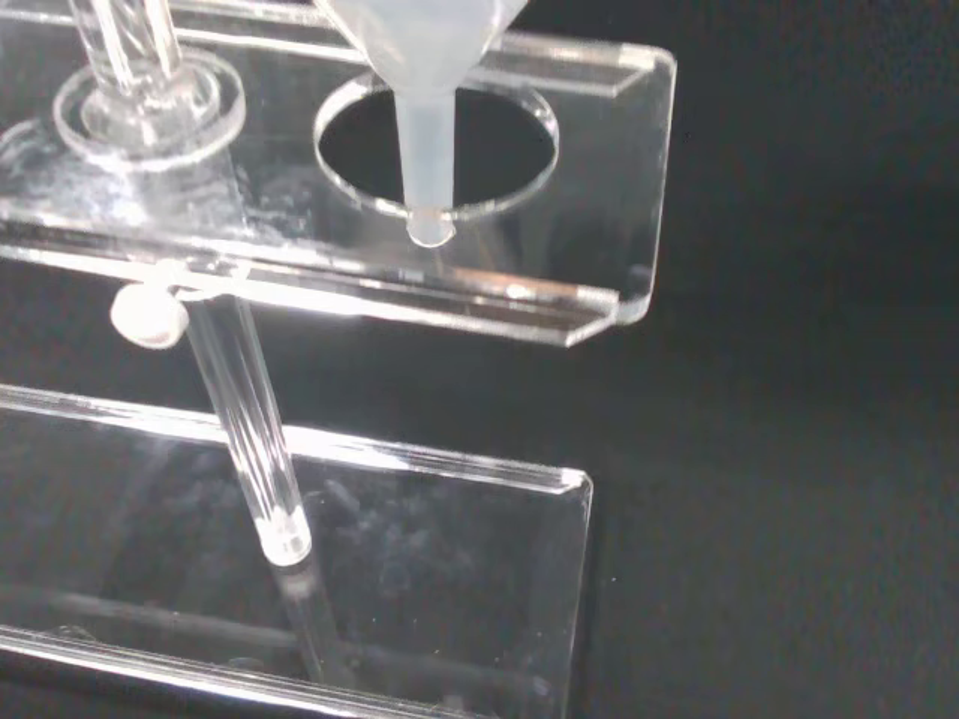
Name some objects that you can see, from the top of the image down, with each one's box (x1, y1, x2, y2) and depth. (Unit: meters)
clear glass tube: [70, 0, 181, 100]; 0.170 m
clear acrylic rack: [0, 0, 676, 719]; 0.168 m
clear glass tube: [187, 297, 312, 566]; 0.218 m

